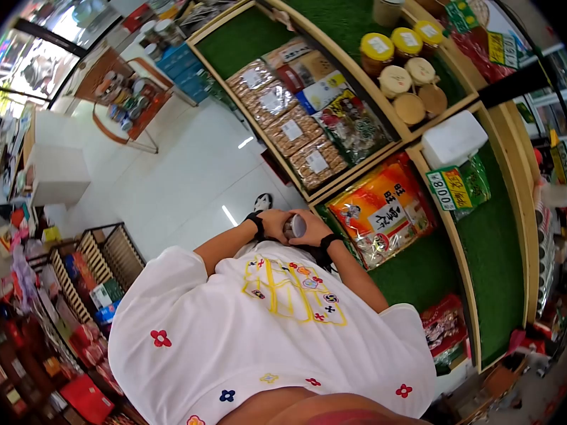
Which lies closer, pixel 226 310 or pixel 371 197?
pixel 226 310

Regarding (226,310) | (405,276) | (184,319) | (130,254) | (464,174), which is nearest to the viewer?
(184,319)

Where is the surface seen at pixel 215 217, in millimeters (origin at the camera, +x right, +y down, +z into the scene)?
(-541, 38, 1693)

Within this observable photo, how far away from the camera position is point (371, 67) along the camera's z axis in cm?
42.9

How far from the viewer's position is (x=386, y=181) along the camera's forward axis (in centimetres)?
80.9

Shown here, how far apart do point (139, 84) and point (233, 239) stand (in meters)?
1.18

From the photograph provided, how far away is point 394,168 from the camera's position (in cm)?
80.7

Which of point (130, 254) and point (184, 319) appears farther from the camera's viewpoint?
point (130, 254)

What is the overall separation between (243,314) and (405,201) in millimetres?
808

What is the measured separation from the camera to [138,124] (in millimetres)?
1129

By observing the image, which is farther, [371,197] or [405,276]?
[405,276]

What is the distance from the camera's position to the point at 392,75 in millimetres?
367

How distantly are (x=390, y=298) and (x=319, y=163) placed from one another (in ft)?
2.40

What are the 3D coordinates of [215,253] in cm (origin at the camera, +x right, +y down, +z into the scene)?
(-15.8, 9.6, 48.7)

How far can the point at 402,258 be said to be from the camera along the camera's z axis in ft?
3.83

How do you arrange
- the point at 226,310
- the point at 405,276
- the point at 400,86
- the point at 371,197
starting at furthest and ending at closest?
the point at 405,276 → the point at 371,197 → the point at 400,86 → the point at 226,310

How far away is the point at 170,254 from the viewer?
0.40 meters

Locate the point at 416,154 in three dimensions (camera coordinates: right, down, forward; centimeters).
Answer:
(35.6, -16.0, 49.3)

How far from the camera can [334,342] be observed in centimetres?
22.5

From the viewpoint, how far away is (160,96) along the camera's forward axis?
110.1 cm

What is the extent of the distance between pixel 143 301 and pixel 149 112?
1.38m

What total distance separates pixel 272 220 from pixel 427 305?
1.02 meters

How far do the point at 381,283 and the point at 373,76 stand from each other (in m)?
0.89
